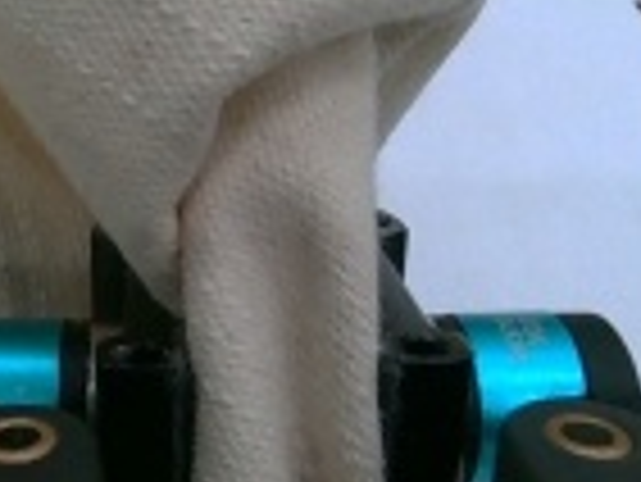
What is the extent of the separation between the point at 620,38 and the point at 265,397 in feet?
0.456

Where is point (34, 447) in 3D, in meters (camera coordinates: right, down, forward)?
(-0.021, 0.015, 0.071)

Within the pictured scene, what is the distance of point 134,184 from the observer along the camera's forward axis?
0.085 m

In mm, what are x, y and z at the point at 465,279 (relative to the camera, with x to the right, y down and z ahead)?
(23, 6, 171)

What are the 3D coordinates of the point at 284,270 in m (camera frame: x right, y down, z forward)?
(-0.003, 0.003, 0.085)

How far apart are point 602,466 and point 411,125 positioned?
0.115 metres

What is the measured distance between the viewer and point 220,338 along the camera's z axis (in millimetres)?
83

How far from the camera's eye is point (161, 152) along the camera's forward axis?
8.3 cm

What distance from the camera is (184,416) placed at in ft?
0.268

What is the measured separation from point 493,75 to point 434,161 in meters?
0.023

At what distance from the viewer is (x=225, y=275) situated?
85 millimetres

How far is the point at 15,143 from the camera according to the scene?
5.40 inches

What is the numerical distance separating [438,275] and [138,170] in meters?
0.094

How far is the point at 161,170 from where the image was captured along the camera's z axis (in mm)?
84

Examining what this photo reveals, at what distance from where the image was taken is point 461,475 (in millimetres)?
89

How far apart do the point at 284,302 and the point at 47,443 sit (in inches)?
0.97

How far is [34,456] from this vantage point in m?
0.068

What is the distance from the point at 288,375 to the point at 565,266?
0.101 metres
